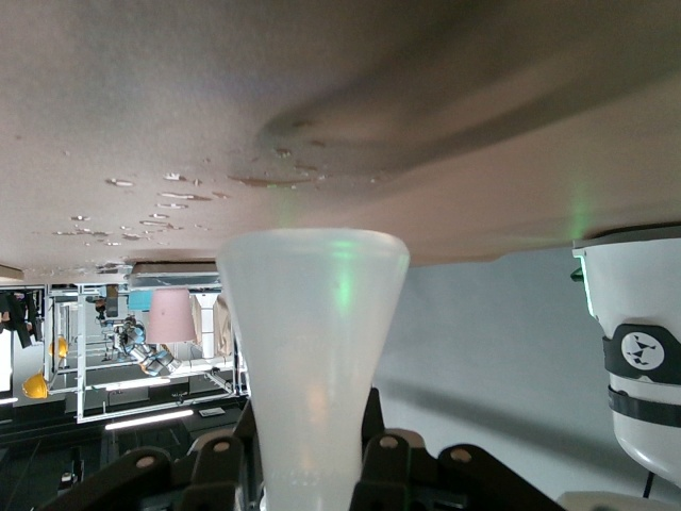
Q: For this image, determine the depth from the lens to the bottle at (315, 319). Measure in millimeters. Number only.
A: 123
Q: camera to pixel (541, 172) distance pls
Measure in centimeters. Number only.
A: 17.8
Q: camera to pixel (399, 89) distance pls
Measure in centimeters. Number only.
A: 9.6
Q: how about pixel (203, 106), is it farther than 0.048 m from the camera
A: yes
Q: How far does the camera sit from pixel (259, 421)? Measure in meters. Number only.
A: 0.129
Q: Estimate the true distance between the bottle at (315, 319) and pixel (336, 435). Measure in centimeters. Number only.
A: 3.7
